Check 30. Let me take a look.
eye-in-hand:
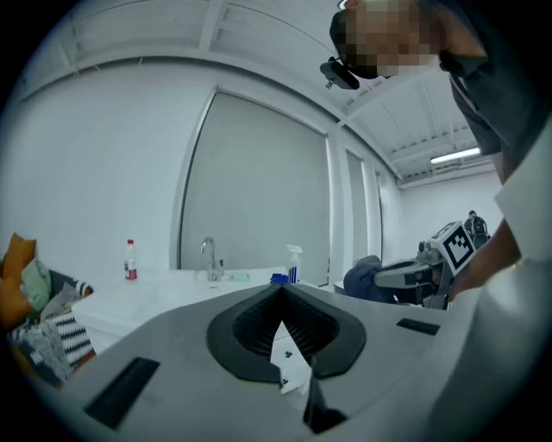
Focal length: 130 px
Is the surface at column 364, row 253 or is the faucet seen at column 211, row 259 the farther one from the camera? The surface at column 364, row 253
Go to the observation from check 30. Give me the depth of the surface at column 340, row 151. Roughly 1.64 metres
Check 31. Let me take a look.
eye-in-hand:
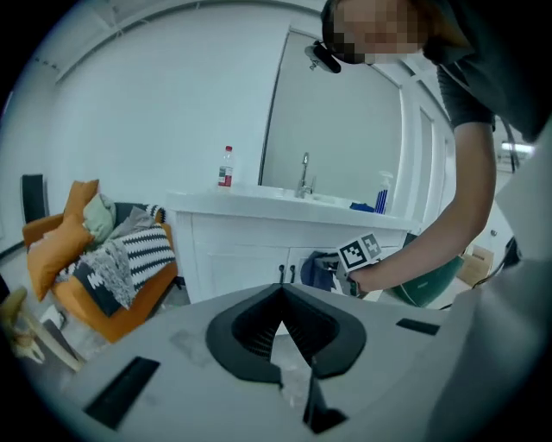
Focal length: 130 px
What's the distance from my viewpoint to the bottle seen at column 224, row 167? Roughly 0.55 metres
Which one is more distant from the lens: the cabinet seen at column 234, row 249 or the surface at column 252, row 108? The surface at column 252, row 108
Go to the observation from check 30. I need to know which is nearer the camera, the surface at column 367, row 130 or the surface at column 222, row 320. The surface at column 222, row 320
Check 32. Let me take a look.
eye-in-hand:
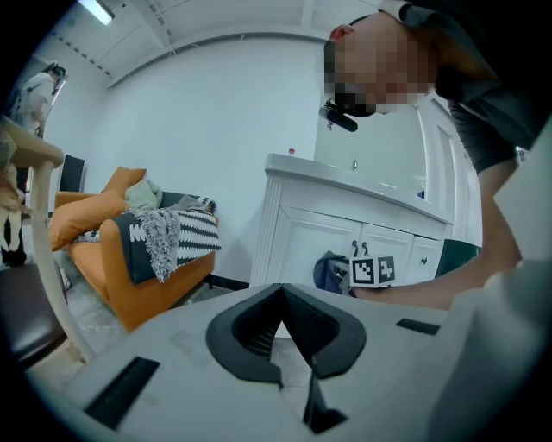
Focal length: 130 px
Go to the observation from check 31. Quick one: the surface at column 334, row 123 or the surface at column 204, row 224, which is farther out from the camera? The surface at column 334, row 123
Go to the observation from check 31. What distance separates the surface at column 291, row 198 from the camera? Roughly 0.77 metres
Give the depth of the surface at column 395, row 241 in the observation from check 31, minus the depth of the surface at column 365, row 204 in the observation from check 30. -1.59 metres
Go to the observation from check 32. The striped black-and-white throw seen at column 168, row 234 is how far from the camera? Roughly 0.36 metres
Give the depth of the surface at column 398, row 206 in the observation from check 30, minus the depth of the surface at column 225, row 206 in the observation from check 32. 1.97 metres
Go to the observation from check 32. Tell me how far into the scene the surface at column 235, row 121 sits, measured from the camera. Roughly 0.81 metres
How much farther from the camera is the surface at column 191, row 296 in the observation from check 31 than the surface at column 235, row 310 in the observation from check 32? 0.32 metres
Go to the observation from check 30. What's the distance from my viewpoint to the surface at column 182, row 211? Roughly 0.82 metres
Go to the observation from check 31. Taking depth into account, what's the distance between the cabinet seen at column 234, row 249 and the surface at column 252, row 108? Roughly 0.82 metres
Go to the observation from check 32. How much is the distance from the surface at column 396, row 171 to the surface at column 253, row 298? Roughly 1.64 metres
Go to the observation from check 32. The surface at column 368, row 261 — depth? Roughly 0.22 metres
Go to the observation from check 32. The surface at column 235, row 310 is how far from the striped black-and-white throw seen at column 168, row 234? Roughly 0.45 metres
